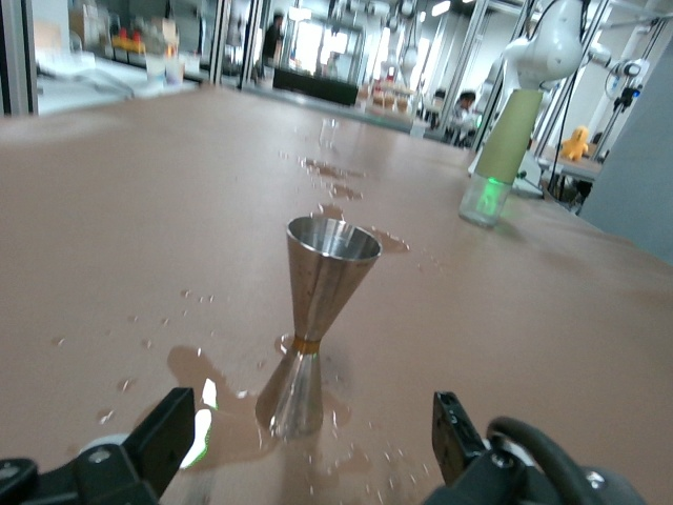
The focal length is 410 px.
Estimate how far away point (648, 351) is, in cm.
43.5
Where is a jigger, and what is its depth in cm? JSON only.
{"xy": [315, 321], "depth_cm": 21.1}
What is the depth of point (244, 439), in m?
0.22
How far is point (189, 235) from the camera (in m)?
0.42
